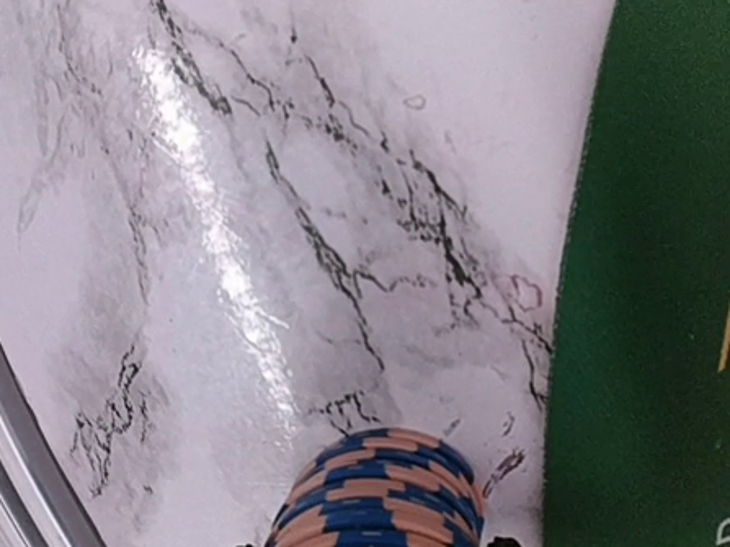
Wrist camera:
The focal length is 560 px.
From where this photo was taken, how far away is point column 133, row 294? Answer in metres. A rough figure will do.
0.11 m, roughly.
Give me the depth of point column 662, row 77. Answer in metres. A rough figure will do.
Around 0.09 m.
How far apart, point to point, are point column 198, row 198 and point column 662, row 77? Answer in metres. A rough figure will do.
Roughly 0.09 m.
